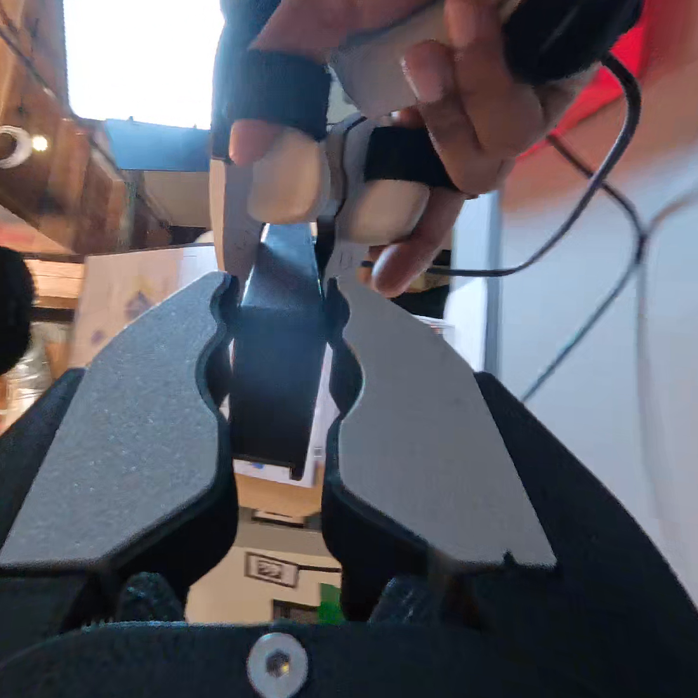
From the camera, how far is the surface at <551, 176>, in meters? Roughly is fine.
0.41 m, roughly.
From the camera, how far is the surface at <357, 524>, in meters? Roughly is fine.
0.07 m, roughly.
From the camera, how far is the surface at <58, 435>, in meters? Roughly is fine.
0.08 m, roughly.
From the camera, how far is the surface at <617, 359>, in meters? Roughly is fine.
0.31 m, roughly.
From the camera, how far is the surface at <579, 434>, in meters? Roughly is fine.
0.35 m, roughly.
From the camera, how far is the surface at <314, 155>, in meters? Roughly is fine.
0.16 m, roughly.
